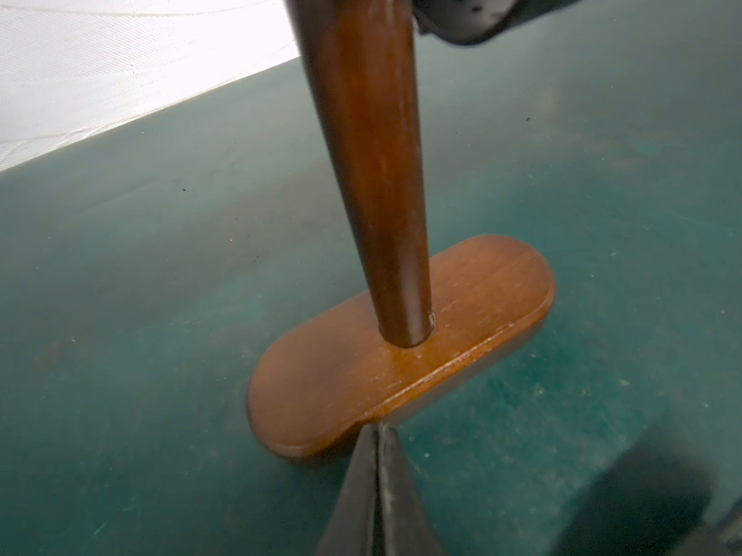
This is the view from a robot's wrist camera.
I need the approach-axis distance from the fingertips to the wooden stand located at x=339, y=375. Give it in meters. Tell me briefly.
Estimated 0.018 m.
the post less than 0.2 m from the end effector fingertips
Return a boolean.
True
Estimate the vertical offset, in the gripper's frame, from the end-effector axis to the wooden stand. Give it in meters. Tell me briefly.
Shift 0.009 m up to line up.
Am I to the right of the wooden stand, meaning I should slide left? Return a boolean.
True
